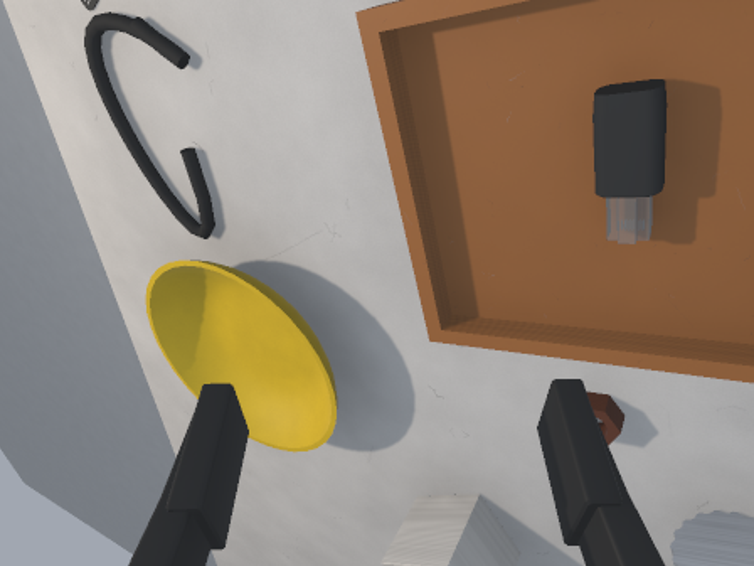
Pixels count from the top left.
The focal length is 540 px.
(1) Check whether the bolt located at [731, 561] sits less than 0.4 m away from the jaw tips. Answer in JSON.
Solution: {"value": true}
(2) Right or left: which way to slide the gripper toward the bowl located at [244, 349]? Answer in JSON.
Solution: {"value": "left"}
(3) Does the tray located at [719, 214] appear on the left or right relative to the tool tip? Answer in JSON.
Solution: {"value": "right"}
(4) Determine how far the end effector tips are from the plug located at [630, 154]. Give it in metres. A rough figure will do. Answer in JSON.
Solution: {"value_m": 0.09}
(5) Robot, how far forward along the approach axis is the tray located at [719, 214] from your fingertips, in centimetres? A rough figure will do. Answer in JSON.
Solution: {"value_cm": 6}
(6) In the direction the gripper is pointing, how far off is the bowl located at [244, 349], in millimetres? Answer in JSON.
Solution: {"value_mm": 136}
